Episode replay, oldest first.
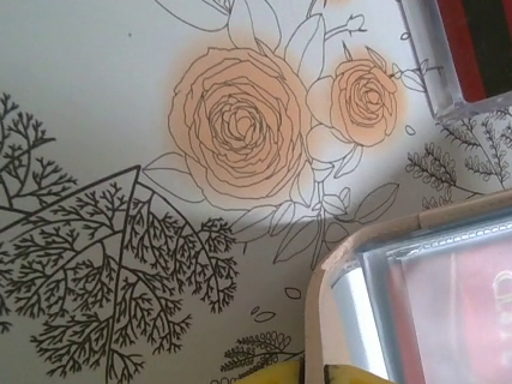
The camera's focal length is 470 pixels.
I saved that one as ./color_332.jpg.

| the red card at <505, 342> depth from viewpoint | 4.9 inches |
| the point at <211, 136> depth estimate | 4.6 inches |
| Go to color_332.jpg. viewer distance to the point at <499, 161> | 6.7 inches |
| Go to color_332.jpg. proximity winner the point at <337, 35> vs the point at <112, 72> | the point at <112, 72> |
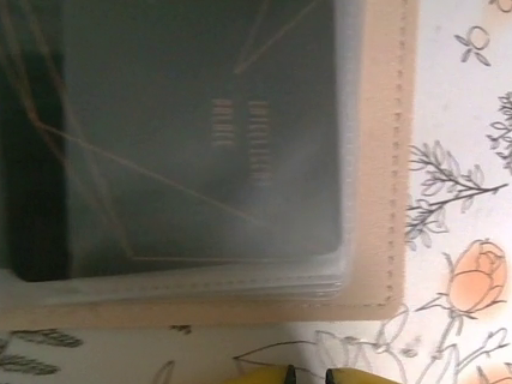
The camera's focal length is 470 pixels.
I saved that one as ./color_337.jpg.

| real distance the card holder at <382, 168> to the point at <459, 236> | 1.0 inches |
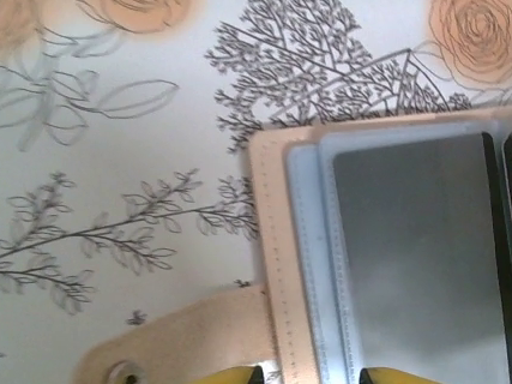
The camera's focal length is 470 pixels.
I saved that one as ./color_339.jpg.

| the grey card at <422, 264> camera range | 5.4 inches |
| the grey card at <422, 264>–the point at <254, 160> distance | 2.3 inches |
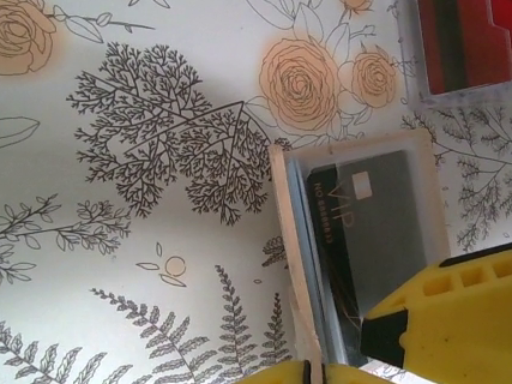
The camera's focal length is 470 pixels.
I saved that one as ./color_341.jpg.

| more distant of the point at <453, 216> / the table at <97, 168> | the point at <453, 216> |
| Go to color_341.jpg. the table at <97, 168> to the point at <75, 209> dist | 0.6 inches |
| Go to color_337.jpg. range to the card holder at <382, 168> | 3.9 inches |
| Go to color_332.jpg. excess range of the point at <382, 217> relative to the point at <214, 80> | 1.0 inches |
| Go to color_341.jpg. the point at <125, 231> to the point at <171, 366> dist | 2.0 inches |
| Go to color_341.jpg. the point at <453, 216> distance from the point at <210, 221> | 5.3 inches |
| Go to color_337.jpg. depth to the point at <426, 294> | 4.1 inches |
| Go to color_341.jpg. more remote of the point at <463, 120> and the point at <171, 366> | the point at <463, 120> |
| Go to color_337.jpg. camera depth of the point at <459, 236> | 4.2 inches |
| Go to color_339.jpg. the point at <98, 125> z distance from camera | 4.9 inches |
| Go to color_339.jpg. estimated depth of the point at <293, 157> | 5.3 inches |
